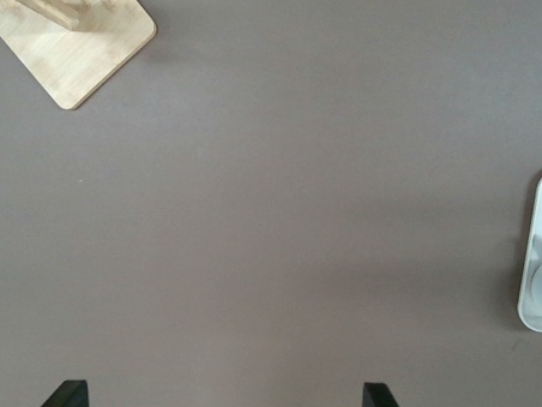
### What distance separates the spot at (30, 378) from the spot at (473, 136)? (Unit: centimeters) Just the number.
69.2

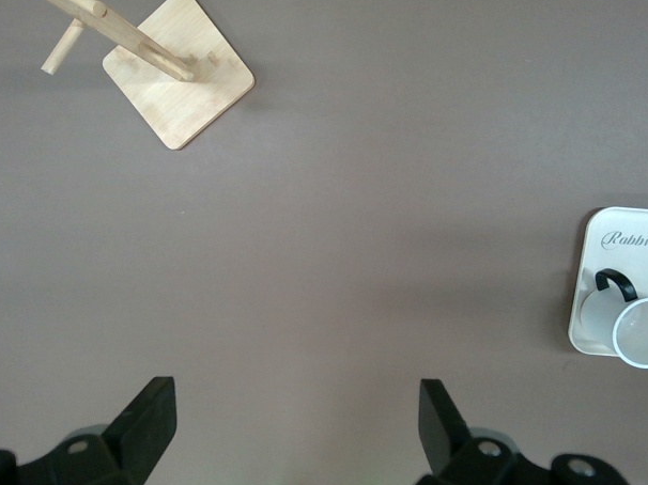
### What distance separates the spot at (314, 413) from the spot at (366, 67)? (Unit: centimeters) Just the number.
52.8

